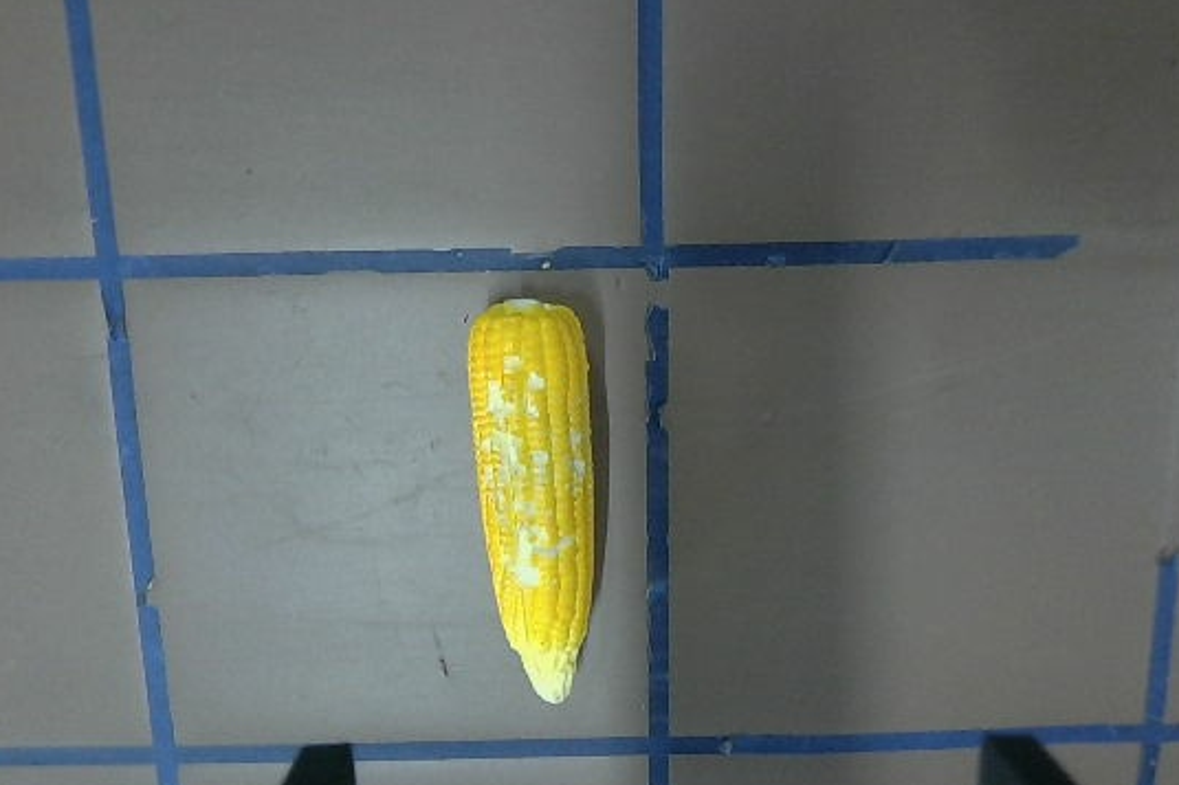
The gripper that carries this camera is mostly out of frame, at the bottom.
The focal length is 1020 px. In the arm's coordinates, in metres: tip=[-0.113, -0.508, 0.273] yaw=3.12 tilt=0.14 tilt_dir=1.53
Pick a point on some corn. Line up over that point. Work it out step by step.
Corn: at (526, 361)
Spot straight below the gripper: (609, 367)
Gap right in the picture: about -0.034 m
Gap up in the picture: about 0.011 m
Picture right, in the arm's axes = (cos(yaw), sin(yaw)) = (cos(3.12), sin(3.12)) = (-1.000, 0.022)
Picture up, in the arm's axes = (-sin(yaw), cos(yaw)) = (-0.022, -1.000)
Move = gap right * picture right + gap up * picture up = -0.034 * (-1.000, 0.022) + 0.011 * (-0.022, -1.000) = (0.034, -0.012) m
Goal = tip + move = (-0.113, -0.508) + (0.034, -0.012) = (-0.079, -0.520) m
Length of the move = sqrt(0.034^2 + (-0.012)^2) = 0.036 m
Lined up before the move (within 0.02 m)? 0.036 >= 0.02, so no
